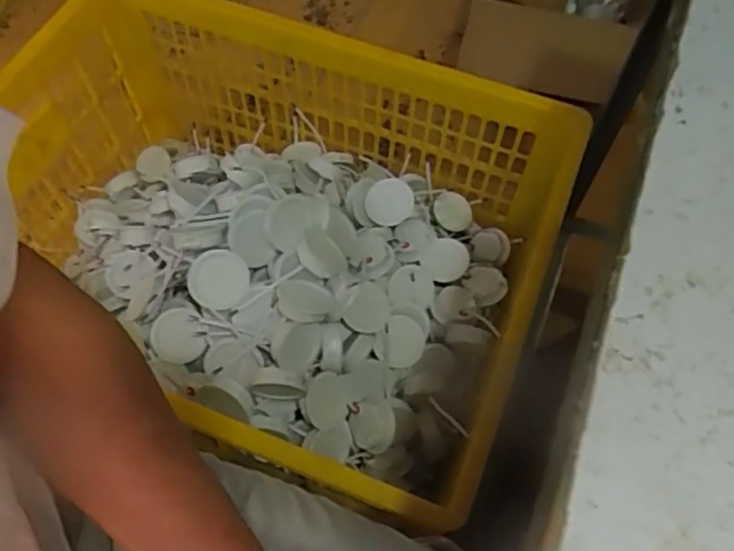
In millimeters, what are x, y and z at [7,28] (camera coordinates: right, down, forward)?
(-836, -576, 1539)

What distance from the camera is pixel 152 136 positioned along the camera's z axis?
1.306 m

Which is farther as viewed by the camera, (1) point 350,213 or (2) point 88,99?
(2) point 88,99

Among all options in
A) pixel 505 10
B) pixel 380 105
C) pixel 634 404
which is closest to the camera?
pixel 634 404

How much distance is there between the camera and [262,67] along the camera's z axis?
1146 mm

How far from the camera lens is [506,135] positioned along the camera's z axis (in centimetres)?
102.2

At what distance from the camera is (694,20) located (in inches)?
22.42

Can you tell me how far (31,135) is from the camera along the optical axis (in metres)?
1.009

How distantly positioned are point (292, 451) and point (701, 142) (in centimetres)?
49.1

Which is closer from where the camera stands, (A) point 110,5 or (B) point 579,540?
(B) point 579,540

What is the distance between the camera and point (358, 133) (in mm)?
1165

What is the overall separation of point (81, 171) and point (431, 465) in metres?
0.802

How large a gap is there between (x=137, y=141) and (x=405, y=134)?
1.762ft

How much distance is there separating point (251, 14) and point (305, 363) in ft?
1.798

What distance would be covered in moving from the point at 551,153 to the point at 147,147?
0.775 metres

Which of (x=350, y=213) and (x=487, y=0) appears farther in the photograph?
(x=487, y=0)

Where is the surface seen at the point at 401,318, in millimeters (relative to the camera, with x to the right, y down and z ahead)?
(48, 59, 921)

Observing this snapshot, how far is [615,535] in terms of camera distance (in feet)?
1.199

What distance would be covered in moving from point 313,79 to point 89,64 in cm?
37.5

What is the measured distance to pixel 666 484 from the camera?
38.0 cm

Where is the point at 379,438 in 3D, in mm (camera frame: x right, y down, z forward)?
(16, 209, 847)

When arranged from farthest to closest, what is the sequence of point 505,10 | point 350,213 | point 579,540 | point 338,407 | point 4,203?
1. point 505,10
2. point 350,213
3. point 338,407
4. point 579,540
5. point 4,203

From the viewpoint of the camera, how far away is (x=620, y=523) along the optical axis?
36.8 cm
